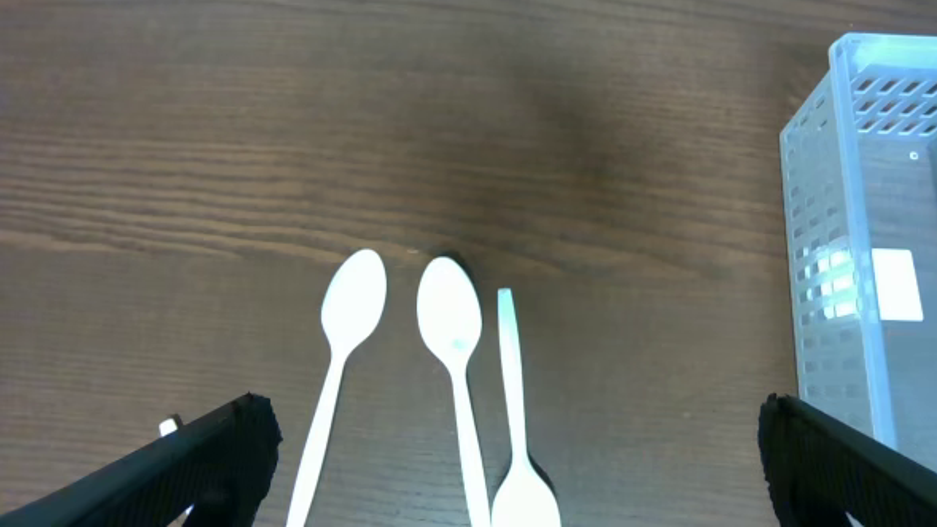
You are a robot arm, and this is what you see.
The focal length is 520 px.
Q: Suppose the gripper slides to the right. Is it moving away from the white handle near (312,457)? Write 1 for yes and 0 for no.
A: 1
Q: left or right: gripper position relative to the container near (899,136) in the image?
A: left
Q: Moving the white handle near (312,457) toward the container near (899,136): up or down, as seen in the picture?
A: up
